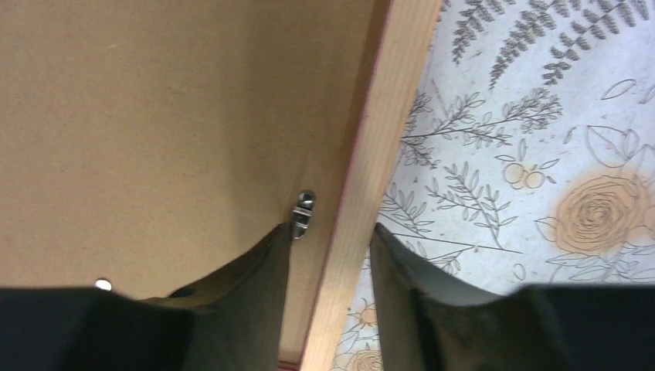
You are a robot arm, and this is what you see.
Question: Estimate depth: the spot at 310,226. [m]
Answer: I'd say 0.158 meters.

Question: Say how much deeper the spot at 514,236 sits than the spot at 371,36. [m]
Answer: It's 0.036 meters farther away.

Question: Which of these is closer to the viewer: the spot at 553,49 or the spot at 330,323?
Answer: It's the spot at 553,49.

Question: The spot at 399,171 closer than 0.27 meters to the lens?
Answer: Yep

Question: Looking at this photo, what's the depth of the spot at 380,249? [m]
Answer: The depth is 0.114 meters.

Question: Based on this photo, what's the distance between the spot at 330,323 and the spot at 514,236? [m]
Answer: They're about 0.098 meters apart.

